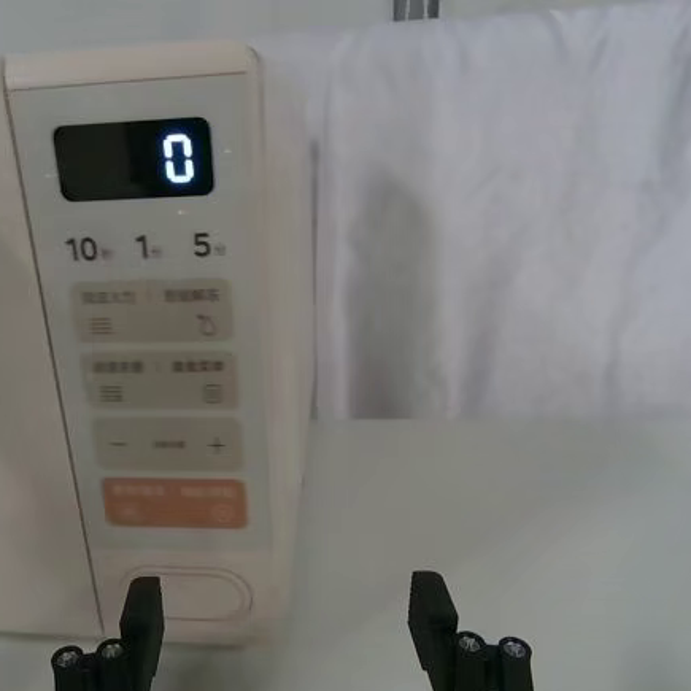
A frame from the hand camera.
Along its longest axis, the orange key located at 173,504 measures 5.9 centimeters.
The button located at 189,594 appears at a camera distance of 27.0 centimeters.
